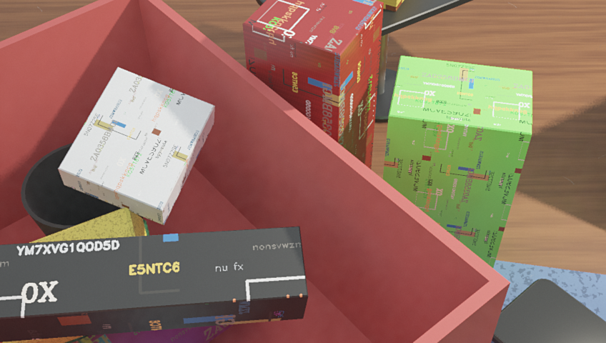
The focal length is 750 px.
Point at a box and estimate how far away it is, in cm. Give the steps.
Position in the image: (138, 146)
Edges: (108, 202), (165, 87)
Span in pixels = √((165 - 108)² + (202 - 87)²) = 128 px
Physical span ≈ 9.0 cm
Depth = focal length · physical span / span in pixels = 750 · 9.0 / 128 = 52.7 cm
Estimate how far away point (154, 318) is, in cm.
45.7
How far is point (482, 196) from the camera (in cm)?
52.8
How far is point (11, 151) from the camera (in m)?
0.61
